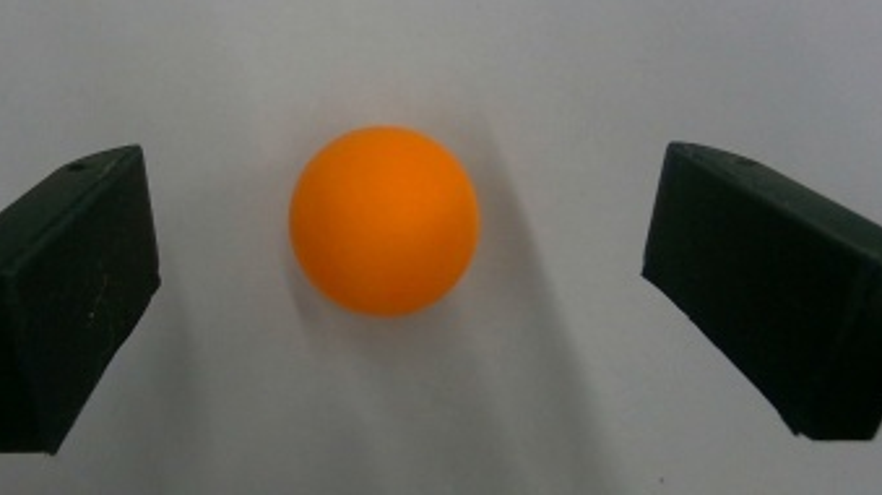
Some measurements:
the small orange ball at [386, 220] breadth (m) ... 0.04
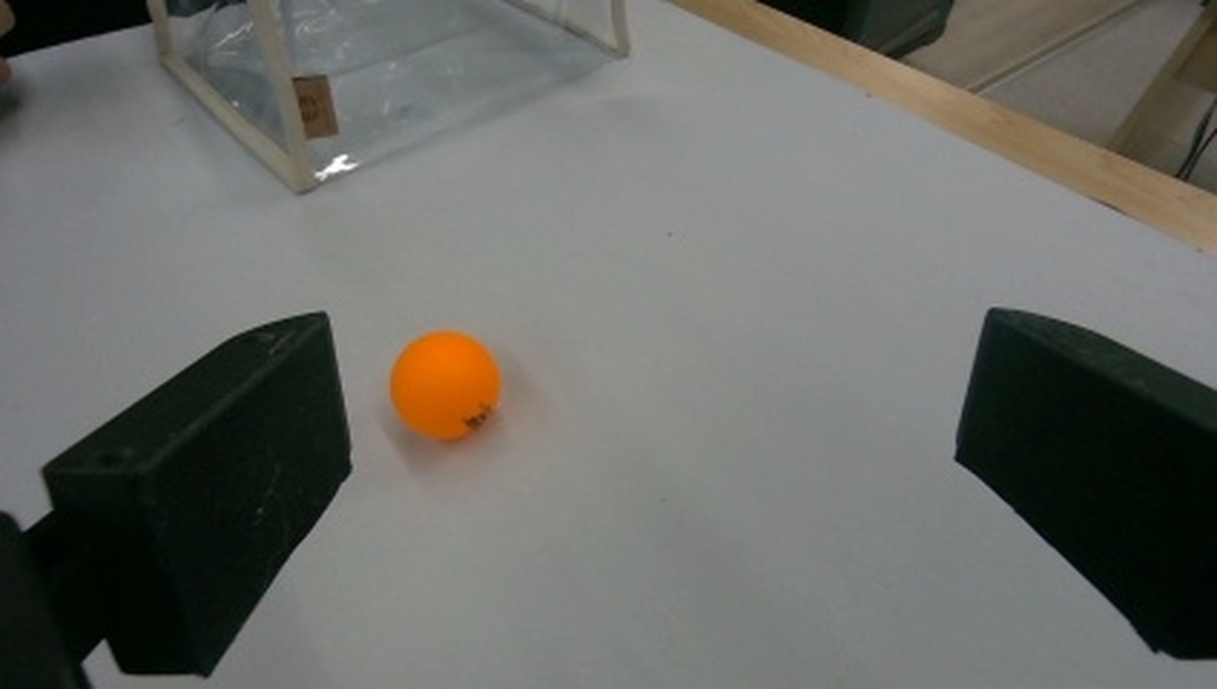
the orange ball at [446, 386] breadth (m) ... 0.04
